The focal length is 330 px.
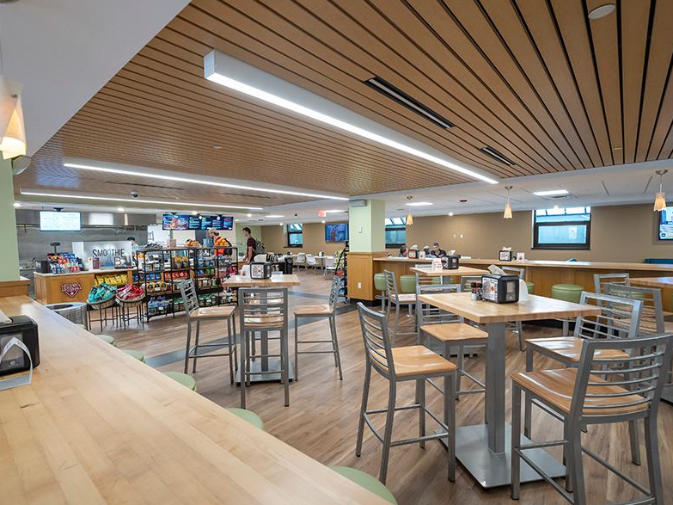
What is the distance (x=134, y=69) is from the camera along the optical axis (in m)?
1.97

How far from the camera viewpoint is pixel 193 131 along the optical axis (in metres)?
3.13

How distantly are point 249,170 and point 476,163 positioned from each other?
10.8 feet

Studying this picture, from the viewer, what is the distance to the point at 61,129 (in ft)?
9.70

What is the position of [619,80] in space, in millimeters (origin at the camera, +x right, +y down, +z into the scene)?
(1904, -1161, 2361)

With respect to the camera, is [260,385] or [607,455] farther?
[260,385]

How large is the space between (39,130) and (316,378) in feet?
11.1

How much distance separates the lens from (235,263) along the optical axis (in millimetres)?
7721

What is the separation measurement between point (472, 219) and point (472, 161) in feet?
26.1

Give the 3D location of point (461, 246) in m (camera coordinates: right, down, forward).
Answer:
(4.54, -0.22, 12.51)

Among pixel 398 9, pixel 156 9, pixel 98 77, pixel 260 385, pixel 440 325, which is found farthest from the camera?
pixel 260 385

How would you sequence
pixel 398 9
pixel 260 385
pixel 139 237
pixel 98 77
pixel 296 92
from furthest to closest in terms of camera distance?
pixel 139 237
pixel 260 385
pixel 296 92
pixel 98 77
pixel 398 9

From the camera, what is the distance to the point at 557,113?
2928 mm

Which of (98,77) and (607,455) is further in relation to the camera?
(607,455)

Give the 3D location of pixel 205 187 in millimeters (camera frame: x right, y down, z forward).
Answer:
(-2472, -1211, 6183)

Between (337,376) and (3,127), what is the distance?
3.27 metres

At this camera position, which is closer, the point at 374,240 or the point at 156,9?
the point at 156,9

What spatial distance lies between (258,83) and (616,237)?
11030mm

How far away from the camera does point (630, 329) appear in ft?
7.43

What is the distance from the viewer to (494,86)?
2.39 m

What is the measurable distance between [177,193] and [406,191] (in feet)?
15.7

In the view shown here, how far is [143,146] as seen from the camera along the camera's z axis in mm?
3611

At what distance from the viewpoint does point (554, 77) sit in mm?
2278
